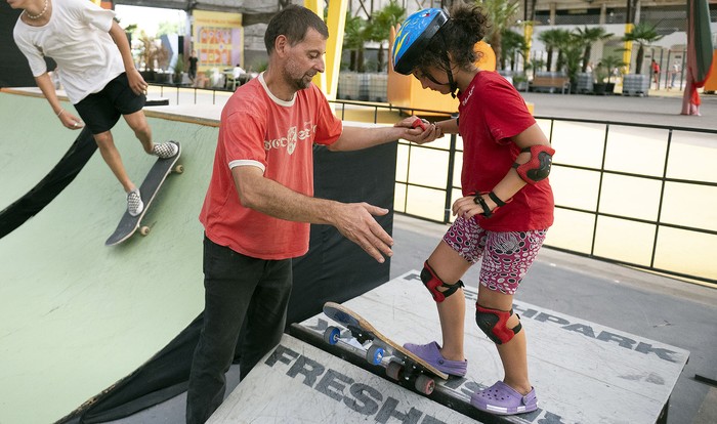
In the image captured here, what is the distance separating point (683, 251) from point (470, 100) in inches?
204

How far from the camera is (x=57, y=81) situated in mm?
10781

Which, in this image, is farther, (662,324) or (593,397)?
(662,324)

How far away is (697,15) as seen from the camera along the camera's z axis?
55.5 ft

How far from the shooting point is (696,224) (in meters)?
7.10

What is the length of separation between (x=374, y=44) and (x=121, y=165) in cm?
2804

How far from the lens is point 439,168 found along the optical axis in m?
11.0

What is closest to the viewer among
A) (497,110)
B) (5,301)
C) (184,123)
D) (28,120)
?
(497,110)

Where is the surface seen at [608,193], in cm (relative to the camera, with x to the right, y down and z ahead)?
(391, -30, 887)

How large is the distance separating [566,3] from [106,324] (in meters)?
55.4

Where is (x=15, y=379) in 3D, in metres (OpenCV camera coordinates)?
(-1.88, 0.92, 3.13)

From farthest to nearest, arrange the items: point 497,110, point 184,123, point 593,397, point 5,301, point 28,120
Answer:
point 28,120 → point 184,123 → point 5,301 → point 593,397 → point 497,110

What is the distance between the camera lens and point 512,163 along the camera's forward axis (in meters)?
2.27

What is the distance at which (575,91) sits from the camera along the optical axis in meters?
35.3

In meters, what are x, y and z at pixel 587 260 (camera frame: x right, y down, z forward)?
(2.30, 0.49, 5.72)

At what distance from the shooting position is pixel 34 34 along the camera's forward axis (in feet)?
13.4

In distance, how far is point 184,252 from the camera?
3838 mm

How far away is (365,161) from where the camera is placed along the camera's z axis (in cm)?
412

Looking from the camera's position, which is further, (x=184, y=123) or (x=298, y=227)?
(x=184, y=123)

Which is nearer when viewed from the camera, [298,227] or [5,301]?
[298,227]

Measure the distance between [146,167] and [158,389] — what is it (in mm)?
2271

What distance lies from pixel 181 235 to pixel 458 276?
2.21m

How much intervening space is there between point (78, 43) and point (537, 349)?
3733mm
